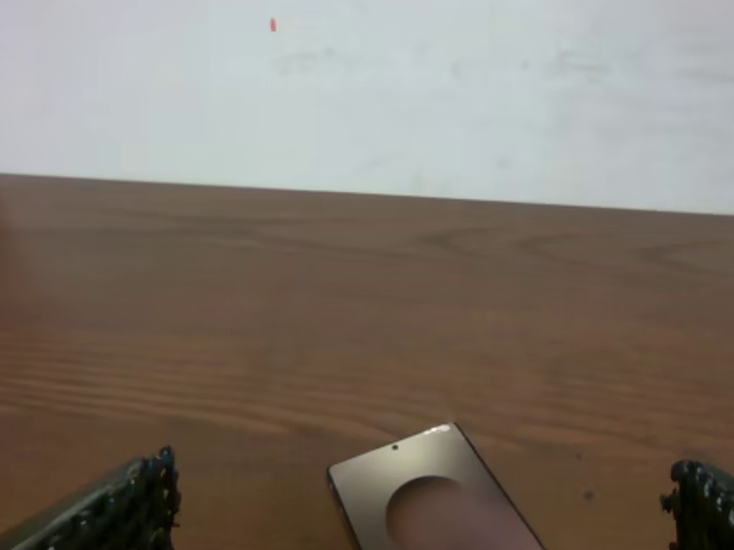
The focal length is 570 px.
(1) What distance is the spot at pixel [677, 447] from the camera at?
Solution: I'd estimate 0.302 m.
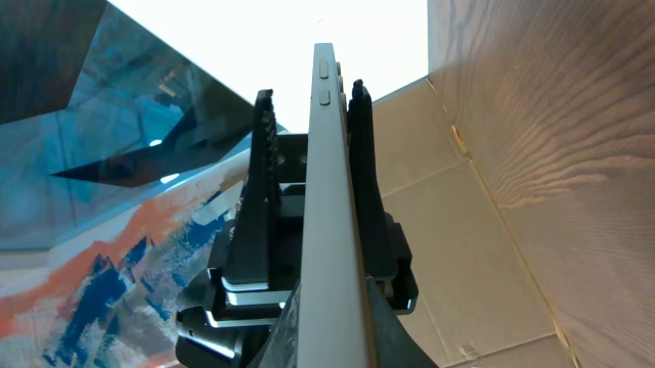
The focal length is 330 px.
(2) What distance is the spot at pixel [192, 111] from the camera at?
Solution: I'd estimate 0.687 m.
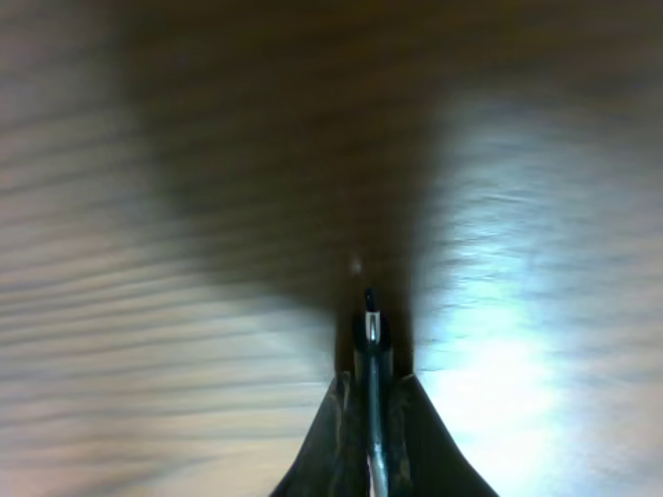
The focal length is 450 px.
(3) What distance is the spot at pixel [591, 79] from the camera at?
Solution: I'd estimate 0.053 m.
